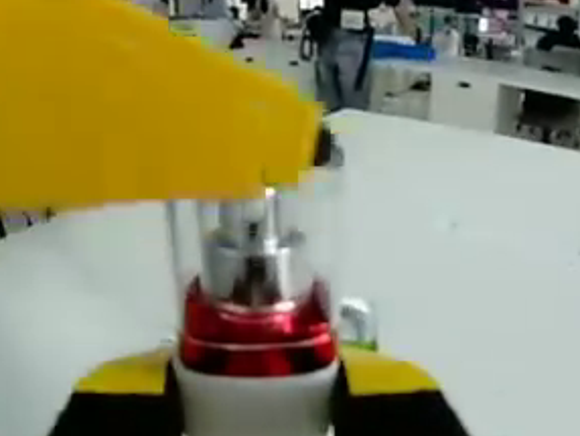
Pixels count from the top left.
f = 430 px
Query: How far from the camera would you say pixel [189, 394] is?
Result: 9.1 centimeters
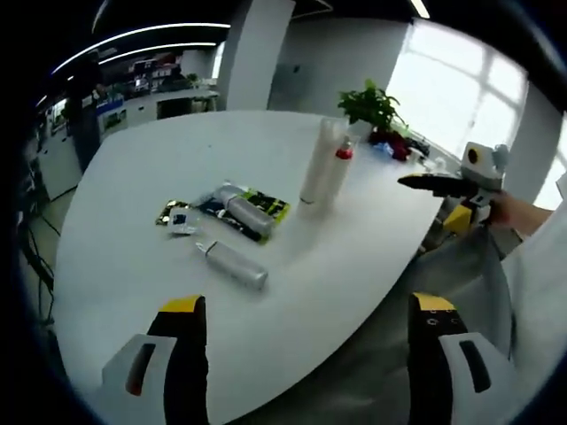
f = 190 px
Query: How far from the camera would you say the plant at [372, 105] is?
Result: 86.1 centimeters
